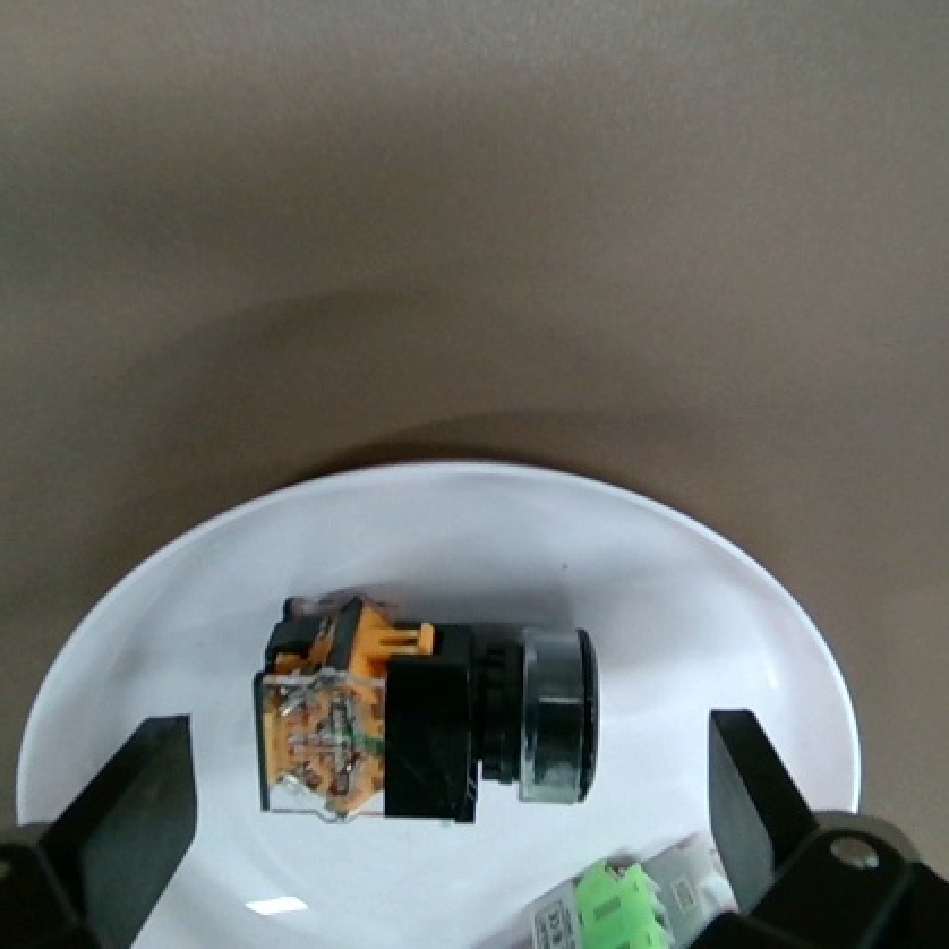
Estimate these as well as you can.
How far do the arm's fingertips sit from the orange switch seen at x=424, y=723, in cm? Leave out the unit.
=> 0.7
